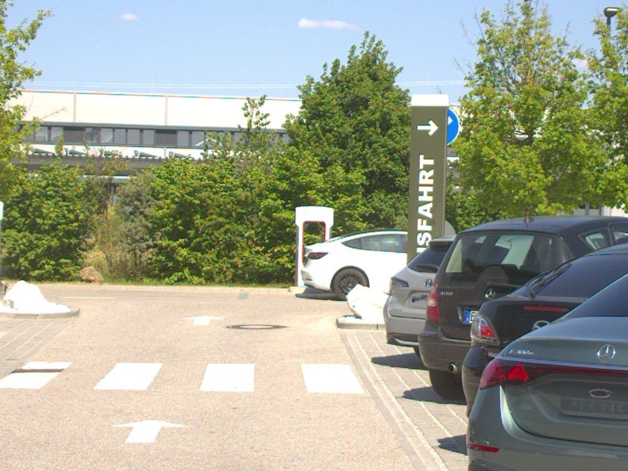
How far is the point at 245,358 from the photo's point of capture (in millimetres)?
20181

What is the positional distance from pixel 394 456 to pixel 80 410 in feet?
12.5

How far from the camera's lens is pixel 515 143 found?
26662 millimetres

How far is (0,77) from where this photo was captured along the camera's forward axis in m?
27.0

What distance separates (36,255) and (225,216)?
434 cm

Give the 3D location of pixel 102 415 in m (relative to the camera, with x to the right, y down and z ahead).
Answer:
(-1.68, 1.42, 14.71)

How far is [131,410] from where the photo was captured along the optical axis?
1519 centimetres

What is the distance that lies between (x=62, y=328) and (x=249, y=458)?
12274 millimetres

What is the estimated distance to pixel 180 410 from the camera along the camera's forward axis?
49.6ft

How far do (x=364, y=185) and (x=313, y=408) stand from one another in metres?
26.8

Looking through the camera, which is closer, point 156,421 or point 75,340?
point 156,421

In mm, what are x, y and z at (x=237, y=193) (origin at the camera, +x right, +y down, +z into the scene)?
(-1713, -944, 41523)

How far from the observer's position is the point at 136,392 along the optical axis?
660 inches

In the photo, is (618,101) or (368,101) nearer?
(618,101)

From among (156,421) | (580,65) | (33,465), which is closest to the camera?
(33,465)

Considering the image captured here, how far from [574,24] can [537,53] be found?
1.20m

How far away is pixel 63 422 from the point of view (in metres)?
14.2

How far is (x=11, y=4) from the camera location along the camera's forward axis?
91.3 feet

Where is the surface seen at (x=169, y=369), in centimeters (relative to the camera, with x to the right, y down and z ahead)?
(-150, 138, 1918)

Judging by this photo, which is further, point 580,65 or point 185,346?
point 580,65

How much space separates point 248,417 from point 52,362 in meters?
5.70

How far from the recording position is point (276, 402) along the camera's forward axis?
15740 mm

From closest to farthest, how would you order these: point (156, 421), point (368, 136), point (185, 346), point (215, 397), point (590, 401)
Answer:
point (590, 401) < point (156, 421) < point (215, 397) < point (185, 346) < point (368, 136)
